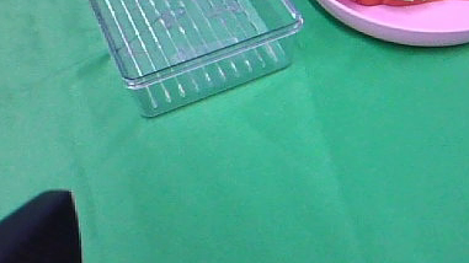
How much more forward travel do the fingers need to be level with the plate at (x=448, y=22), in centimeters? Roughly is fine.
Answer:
about 38 centimeters
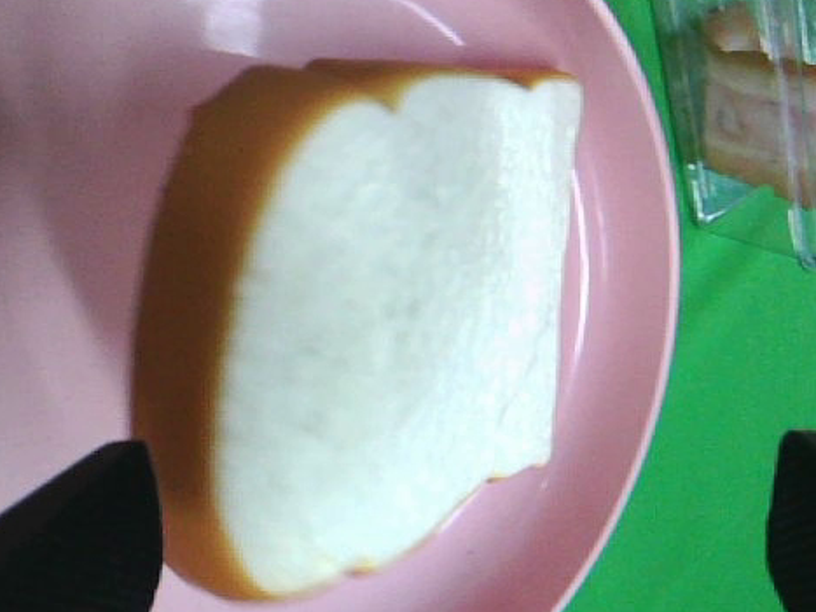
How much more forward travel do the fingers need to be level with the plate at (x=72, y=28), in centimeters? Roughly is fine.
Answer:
about 7 centimeters
